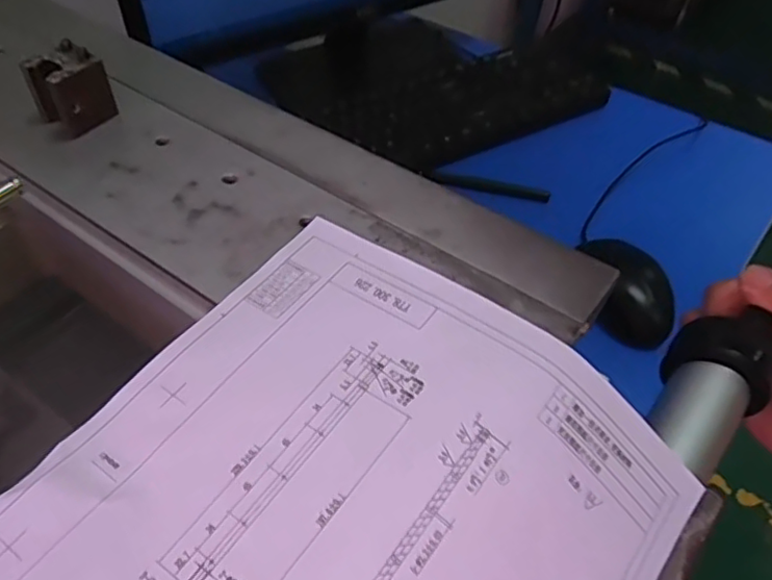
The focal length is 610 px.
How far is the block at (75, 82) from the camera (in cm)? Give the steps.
Opposite edges: (61, 40), (105, 123)
True size: about 4.9 cm
Size in the image = sqrt((105 - 61)^2 + (123 - 40)^2) = 94 px
Distance from the camera = focal length * true size / size in the image = 610 * 4.9 / 94 = 31.8 cm
